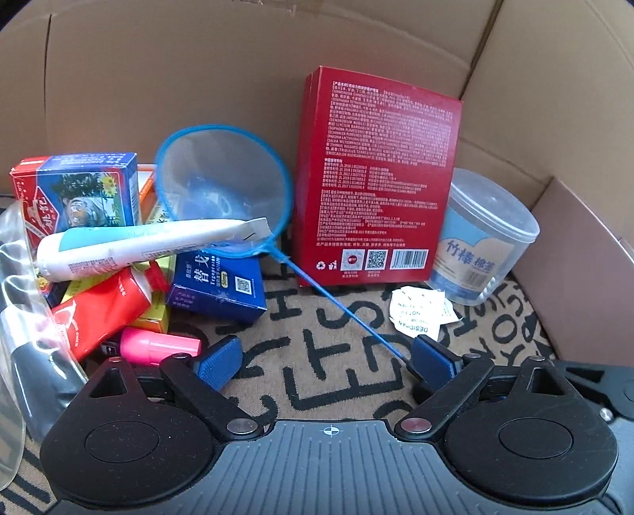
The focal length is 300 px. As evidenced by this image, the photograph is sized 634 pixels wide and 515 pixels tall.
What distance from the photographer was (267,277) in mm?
199

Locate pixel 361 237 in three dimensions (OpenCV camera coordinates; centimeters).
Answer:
(2.1, -2.0, 18.7)

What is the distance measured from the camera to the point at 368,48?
15.9cm

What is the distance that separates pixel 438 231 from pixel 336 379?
0.124 metres

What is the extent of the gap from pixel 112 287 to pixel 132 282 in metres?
0.013

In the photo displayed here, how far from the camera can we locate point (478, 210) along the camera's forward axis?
180mm

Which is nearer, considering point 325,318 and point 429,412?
point 429,412

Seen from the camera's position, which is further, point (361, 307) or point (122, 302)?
point (361, 307)

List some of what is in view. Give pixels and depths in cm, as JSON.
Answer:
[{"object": "cotton-swab jar", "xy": [483, 237], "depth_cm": 18.6}, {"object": "lettered mat", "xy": [337, 356], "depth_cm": 16.7}, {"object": "red box", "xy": [377, 178], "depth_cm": 17.2}, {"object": "cardboard box", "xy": [197, 71], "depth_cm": 15.0}]

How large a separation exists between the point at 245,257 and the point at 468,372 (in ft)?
0.455

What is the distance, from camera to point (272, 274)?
0.202m

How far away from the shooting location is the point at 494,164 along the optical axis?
0.764 feet

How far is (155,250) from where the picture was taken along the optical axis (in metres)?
0.114

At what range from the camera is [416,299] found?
199 millimetres

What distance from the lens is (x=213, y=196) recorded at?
0.191m

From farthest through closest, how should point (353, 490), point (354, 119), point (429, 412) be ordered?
point (354, 119)
point (429, 412)
point (353, 490)

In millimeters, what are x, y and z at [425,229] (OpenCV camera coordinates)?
(68, -27, 198)

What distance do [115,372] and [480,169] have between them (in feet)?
0.964
